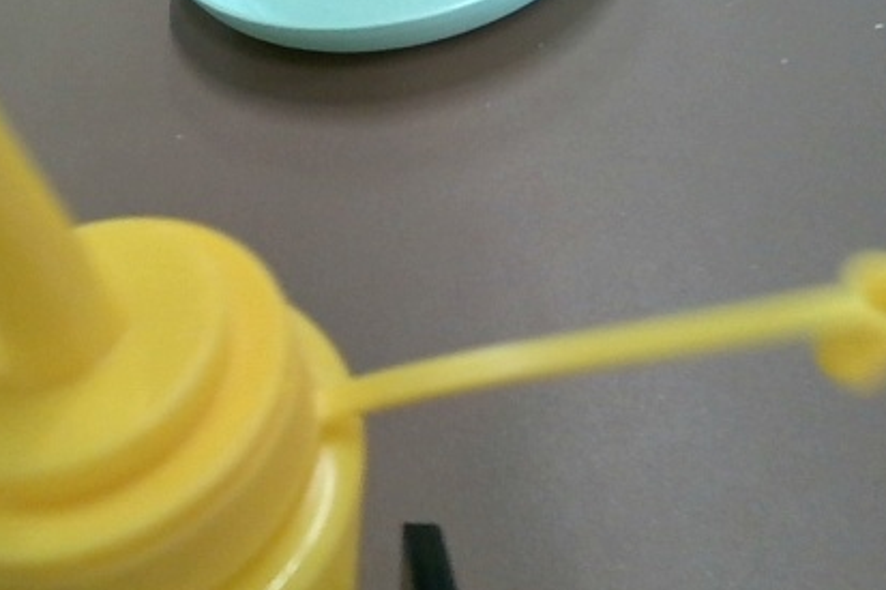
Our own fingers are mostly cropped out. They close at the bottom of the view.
**For a student exercise: find the displacement, in the gripper frame, from the fingertips to the yellow squeeze bottle at column 116, row 443.**
Left by 9 mm, up by 56 mm, back by 89 mm.

